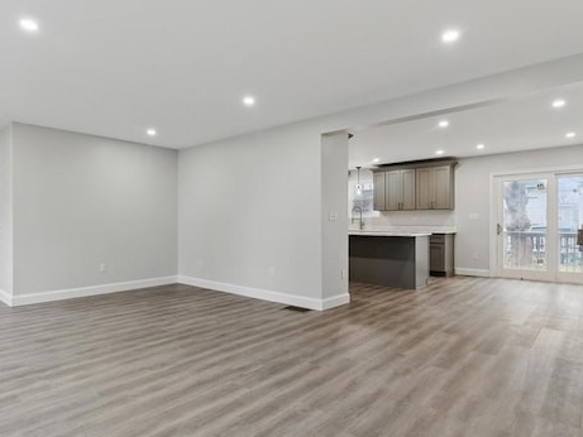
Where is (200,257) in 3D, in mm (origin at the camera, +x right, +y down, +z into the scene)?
(-1661, 704, 6797)

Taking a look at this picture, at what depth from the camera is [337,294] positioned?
530 cm

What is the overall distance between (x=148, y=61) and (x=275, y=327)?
2.95 metres

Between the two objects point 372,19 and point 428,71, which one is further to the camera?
point 428,71

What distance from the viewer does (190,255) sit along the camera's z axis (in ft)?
23.0

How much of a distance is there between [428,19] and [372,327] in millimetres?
2973

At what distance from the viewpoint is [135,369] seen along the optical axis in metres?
2.94

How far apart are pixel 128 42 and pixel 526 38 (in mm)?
3097

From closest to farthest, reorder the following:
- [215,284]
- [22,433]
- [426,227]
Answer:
1. [22,433]
2. [215,284]
3. [426,227]

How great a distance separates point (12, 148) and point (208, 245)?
3.21 meters

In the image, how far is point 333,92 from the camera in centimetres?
425

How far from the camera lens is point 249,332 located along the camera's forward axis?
3.99 m

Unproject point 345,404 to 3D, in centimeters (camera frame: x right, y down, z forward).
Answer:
(35, 121, 246)

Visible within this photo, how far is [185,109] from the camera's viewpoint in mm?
4754

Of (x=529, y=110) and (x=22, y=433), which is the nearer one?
(x=22, y=433)

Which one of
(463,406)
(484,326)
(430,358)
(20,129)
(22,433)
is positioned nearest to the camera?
(22,433)

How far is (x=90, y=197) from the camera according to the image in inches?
234

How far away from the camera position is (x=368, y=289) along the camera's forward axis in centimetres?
655

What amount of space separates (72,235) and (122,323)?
2251 millimetres

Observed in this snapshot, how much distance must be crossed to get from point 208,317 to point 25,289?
2.79 m

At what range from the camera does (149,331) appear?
397 centimetres

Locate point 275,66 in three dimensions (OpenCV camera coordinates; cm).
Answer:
(-16, -139, 355)
